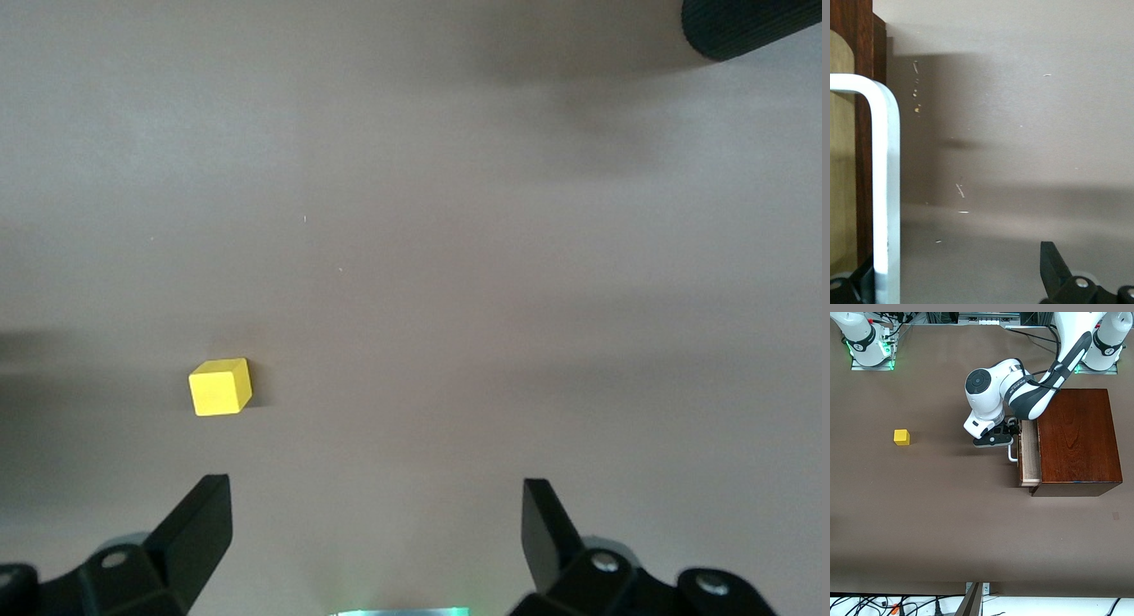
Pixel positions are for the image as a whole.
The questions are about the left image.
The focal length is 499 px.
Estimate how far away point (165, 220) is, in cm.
54.9
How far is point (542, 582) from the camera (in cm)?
13.0
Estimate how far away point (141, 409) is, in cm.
59.8
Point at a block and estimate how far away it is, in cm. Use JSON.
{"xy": [220, 388], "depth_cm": 53.8}
